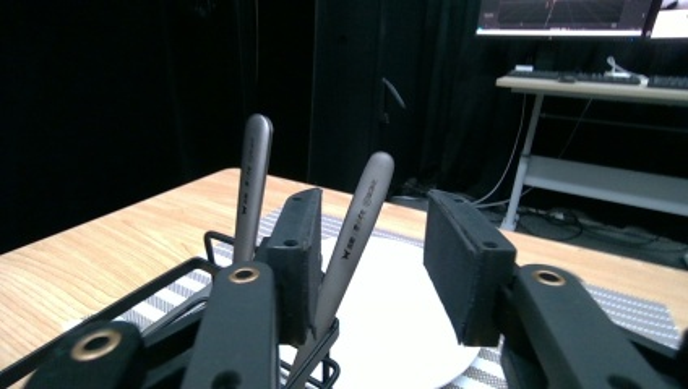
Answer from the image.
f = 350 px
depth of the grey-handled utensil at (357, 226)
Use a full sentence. In camera coordinates, the grey-handled utensil at (357, 226) has a depth of 0.119 m.
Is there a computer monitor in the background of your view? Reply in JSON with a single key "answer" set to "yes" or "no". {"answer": "yes"}
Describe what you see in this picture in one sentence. Your black gripper is open over a wooden table, near two grey-handled utensils standing in a black wire holder, with a round white plate on a striped placemat behind them and a desk with monitors in the background.
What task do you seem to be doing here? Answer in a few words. Picking up a grey-handled utensil
